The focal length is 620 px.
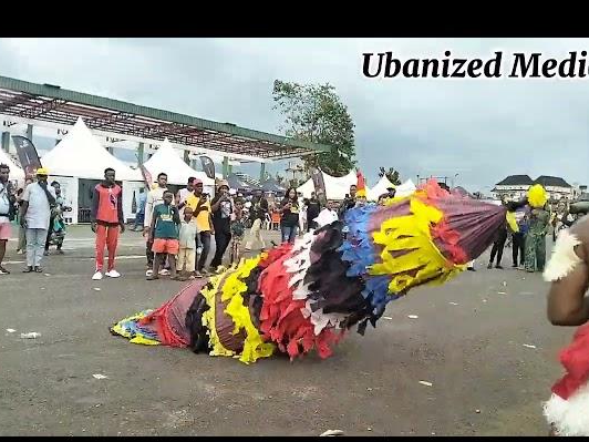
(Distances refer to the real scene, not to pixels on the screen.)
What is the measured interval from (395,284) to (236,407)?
123cm

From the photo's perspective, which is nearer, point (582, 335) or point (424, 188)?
point (582, 335)

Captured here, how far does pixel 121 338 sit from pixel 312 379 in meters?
1.92

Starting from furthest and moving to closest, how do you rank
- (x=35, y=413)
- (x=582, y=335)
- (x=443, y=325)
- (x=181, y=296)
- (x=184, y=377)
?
(x=443, y=325) > (x=181, y=296) > (x=184, y=377) > (x=35, y=413) > (x=582, y=335)

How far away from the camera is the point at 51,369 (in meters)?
4.38

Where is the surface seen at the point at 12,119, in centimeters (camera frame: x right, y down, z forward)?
(-1103, -398, 2469)

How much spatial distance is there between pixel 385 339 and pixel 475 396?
163 cm

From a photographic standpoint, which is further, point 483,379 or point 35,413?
point 483,379

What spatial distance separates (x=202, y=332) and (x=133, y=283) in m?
4.12

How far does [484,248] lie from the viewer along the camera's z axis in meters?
3.57

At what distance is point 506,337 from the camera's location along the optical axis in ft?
19.6

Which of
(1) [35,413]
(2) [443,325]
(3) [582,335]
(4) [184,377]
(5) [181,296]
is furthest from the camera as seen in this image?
(2) [443,325]

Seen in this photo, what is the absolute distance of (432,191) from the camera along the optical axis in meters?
3.78

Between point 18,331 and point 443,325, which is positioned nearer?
point 18,331

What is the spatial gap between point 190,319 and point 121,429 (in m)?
1.72

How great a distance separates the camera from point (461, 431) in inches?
134

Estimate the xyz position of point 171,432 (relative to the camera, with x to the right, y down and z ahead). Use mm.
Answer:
(-653, 1119, 3283)

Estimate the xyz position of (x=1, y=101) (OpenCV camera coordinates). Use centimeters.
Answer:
(-1101, -449, 2374)

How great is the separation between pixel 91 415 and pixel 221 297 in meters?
1.50

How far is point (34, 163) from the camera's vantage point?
13760 mm

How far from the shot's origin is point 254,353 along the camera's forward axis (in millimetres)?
4656

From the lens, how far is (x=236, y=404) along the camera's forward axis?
3736 millimetres

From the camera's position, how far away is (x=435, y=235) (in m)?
3.57
